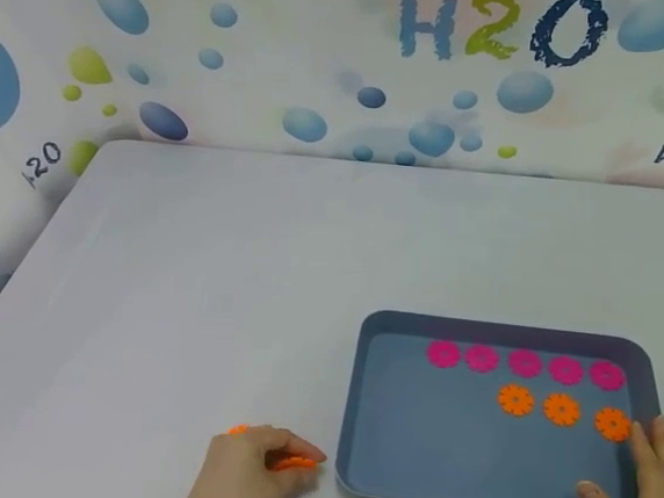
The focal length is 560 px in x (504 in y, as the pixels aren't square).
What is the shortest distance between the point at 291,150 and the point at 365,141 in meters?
0.103

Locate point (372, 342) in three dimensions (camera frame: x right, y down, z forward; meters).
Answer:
(0.042, 0.105, 0.562)

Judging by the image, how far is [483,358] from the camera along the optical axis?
54.4cm

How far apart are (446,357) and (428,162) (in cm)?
30.1

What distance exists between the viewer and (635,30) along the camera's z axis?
1.698 ft

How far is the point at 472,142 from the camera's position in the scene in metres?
0.680

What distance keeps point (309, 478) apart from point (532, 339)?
257 mm

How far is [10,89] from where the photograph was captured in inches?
25.04

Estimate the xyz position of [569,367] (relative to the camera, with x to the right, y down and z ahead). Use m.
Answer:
(0.234, 0.129, 0.534)

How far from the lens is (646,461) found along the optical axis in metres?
0.421

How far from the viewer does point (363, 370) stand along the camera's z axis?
542 mm

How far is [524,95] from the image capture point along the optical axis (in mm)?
605

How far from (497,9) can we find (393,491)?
1.629ft

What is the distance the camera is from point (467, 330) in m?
0.549

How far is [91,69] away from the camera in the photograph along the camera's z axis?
69.6 centimetres

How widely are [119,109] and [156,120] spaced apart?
59 mm

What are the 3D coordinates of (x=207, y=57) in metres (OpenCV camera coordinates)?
(-0.138, -0.239, 0.632)
